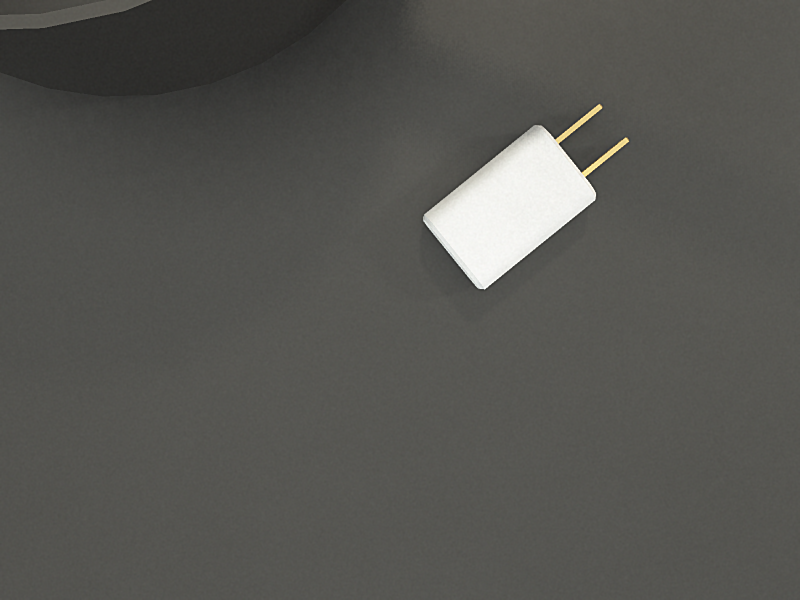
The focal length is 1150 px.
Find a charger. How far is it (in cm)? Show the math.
Location: (513, 204)
Edges: (502, 151), (562, 225)
Size in the image = √((562 - 502)² + (225 - 151)²) = 95 px
Actual size ≈ 2.8 cm
Depth = focal length · actual size / size in the image = 1150 · 2.8 / 95 = 33.9 cm
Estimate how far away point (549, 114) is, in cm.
35.5
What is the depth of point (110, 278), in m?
0.357
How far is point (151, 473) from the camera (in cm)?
35.9
